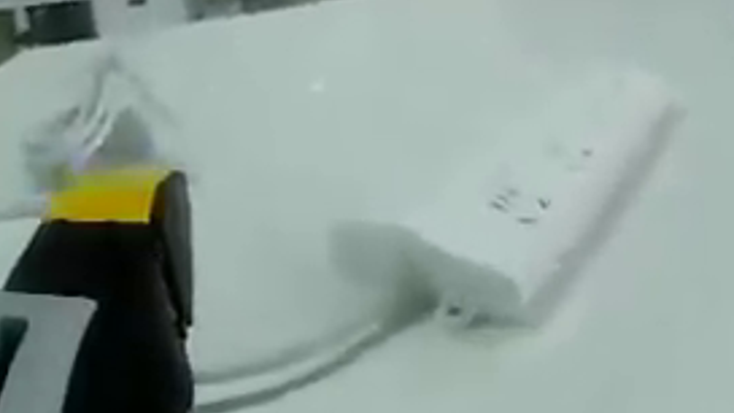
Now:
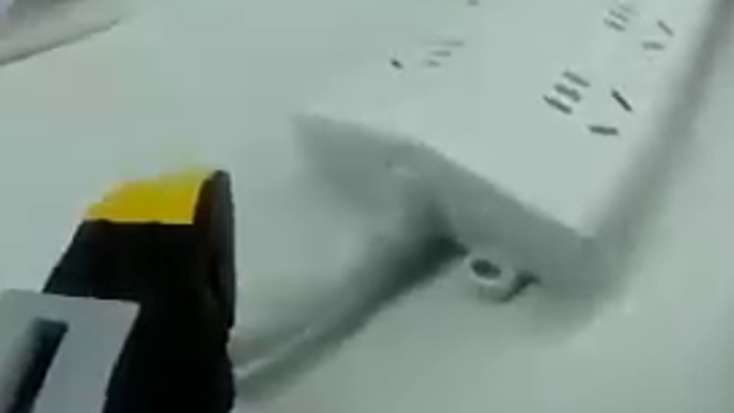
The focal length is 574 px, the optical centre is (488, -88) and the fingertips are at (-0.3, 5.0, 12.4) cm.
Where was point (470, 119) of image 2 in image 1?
[444, 215]
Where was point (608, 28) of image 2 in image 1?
[570, 147]
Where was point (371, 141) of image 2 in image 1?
[375, 231]
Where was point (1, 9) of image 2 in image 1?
[80, 165]
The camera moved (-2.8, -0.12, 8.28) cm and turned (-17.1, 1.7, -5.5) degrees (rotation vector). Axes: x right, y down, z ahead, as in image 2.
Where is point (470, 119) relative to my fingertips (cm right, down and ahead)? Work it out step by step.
Match in image 1: (444, 215)
Lens distortion: too large to triangulate
Depth ≈ 14.2 cm
Right of the camera ≈ -0.5 cm
Down from the camera ≈ 5.4 cm
Offset = (right, down, depth) − fingertips = (-0.5, 5.4, 14.2) − (-0.3, 5.0, 12.4) = (-0.2, 0.4, 1.8) cm
Is that point where the fingertips would close? no
